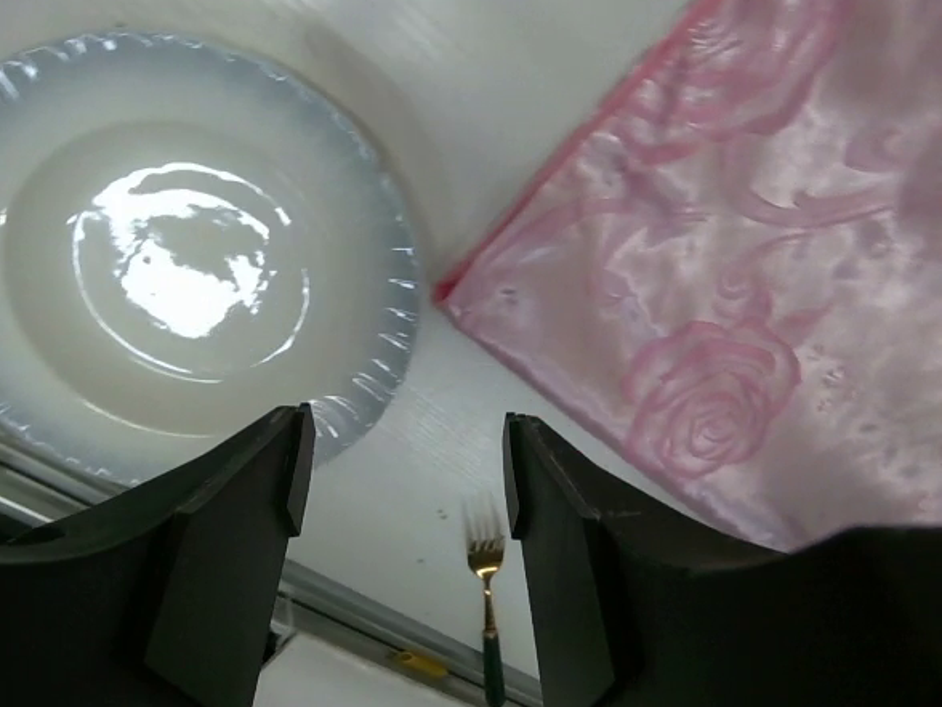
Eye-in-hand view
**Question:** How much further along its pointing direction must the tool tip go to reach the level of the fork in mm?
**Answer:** 83

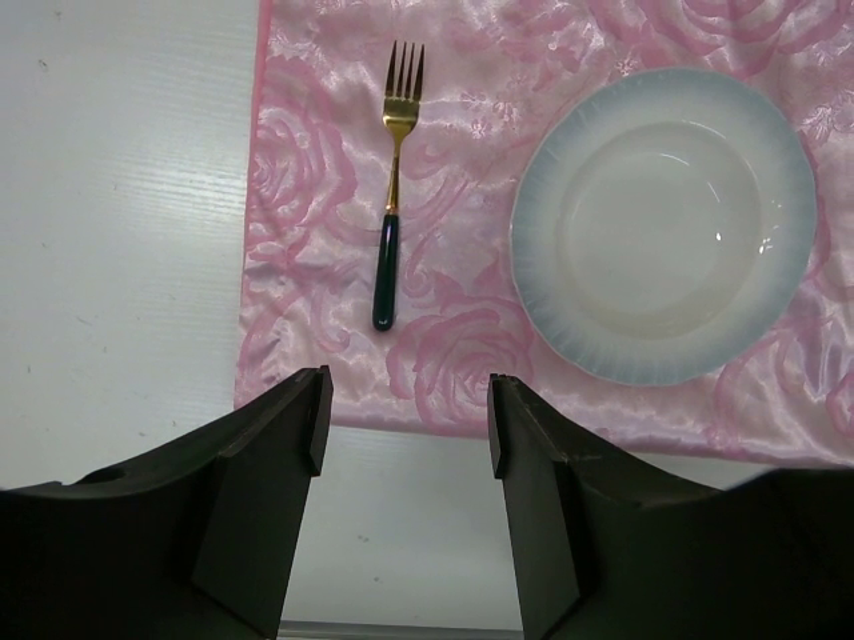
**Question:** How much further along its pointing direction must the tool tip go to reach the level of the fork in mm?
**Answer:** 251

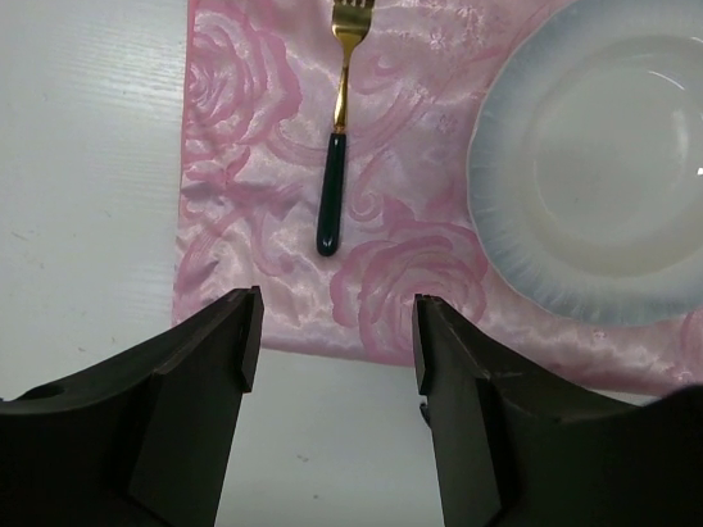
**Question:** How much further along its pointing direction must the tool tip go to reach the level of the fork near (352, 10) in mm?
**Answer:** 216

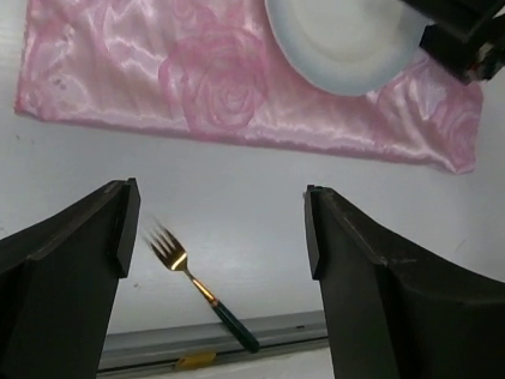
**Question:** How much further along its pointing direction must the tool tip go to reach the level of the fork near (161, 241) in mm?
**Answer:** 122

